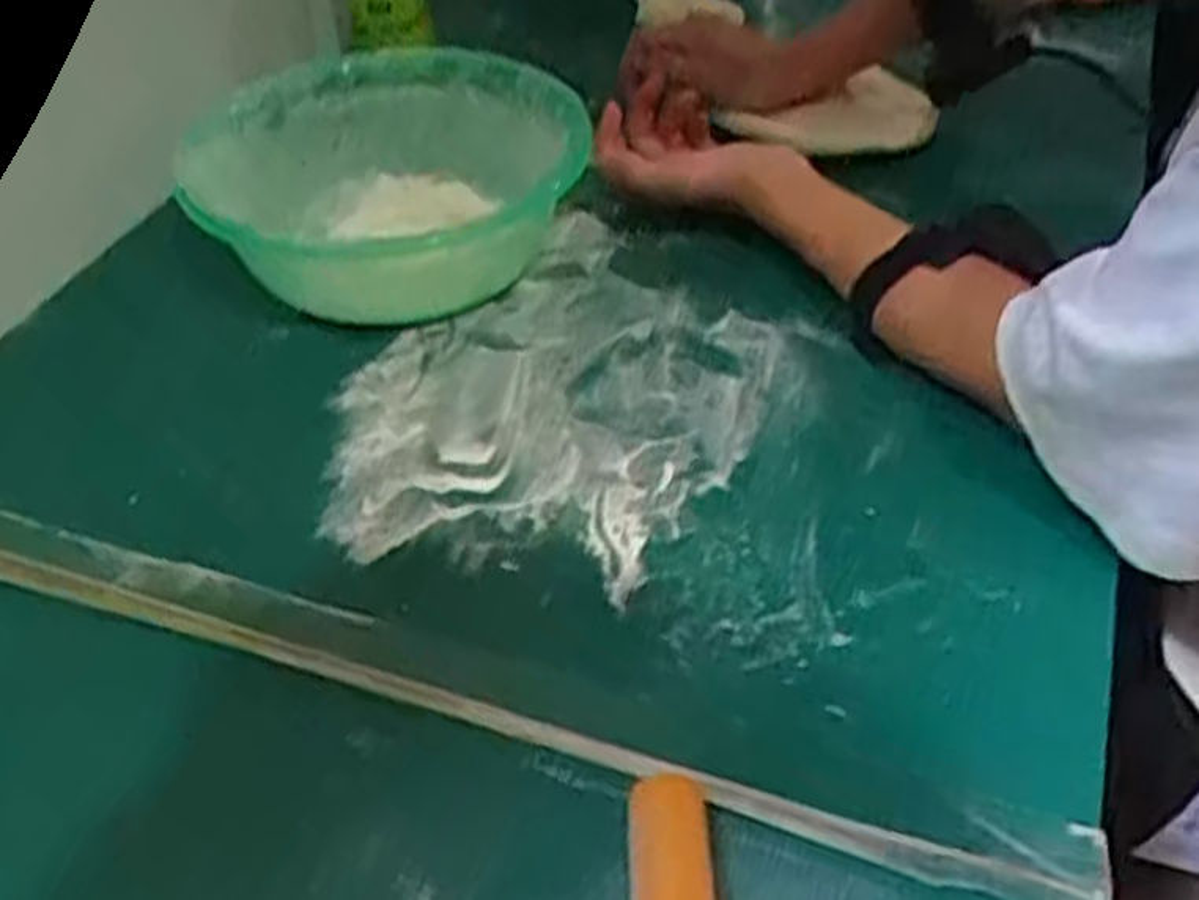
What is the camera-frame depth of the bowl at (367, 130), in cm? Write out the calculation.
Opposite edges: (174, 165), (587, 165)
Real size across the view ≈ 23.7 cm
Size in pixels = 587 - 174 = 413 px
Focal length ≈ 1170 px
Depth = focal length · real size / size in pixels = 1170 · 23.7 / 413 = 67.1 cm
